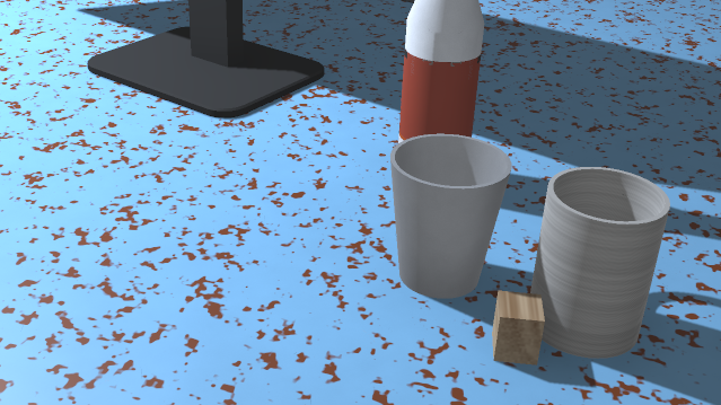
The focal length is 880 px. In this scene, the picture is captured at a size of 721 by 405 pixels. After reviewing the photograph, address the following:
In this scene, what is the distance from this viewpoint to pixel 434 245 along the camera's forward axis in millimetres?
571

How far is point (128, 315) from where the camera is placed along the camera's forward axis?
565 millimetres

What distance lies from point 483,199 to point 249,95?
1.243 feet

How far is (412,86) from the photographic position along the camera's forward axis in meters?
0.689

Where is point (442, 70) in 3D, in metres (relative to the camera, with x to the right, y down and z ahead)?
(0.063, -0.101, 0.671)

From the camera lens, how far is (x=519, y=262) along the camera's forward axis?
641 mm

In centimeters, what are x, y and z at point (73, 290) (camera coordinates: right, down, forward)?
(-19.4, 6.0, 58.6)

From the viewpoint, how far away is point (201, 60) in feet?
3.100

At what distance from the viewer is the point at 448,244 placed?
569 millimetres

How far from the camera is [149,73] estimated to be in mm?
905

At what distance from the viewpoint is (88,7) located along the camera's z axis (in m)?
1.126

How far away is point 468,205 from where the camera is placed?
55.1 cm

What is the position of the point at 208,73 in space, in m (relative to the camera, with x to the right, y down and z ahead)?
(-0.160, -0.135, 0.911)
